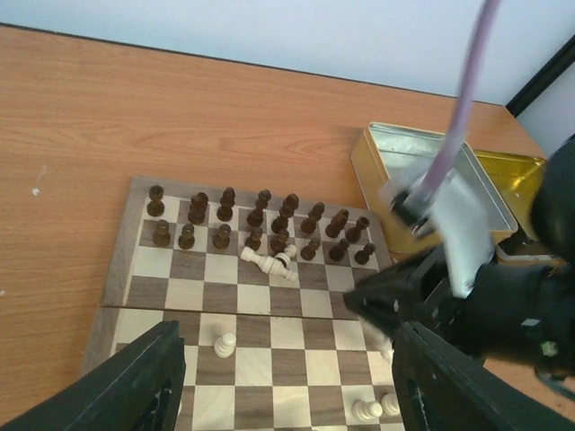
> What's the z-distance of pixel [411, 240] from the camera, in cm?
42.1 cm or so.
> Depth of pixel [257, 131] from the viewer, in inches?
19.7 in, roughly.
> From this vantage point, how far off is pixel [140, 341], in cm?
8.0 cm or so.
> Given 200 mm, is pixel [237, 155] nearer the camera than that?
No.
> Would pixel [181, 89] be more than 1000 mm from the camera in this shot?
No.
